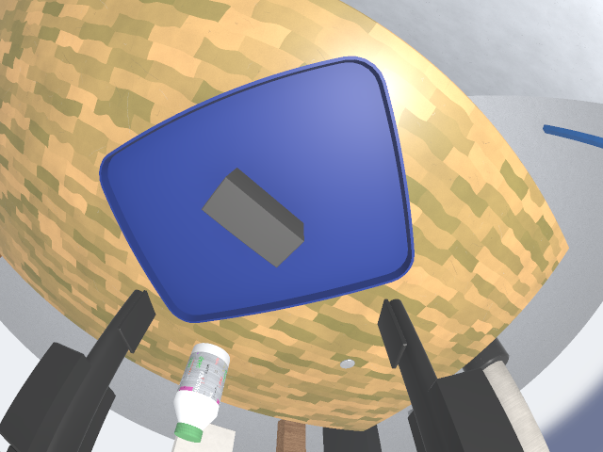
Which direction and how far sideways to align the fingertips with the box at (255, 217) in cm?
Left: 1.4 cm.

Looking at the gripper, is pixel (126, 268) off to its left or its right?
Left.

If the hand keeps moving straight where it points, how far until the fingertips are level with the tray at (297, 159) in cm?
12.0 cm.

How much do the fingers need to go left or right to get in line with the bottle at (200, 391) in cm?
Left: 9.3 cm.

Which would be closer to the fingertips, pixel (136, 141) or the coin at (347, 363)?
Pixel (136, 141).

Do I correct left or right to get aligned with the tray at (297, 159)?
Right.

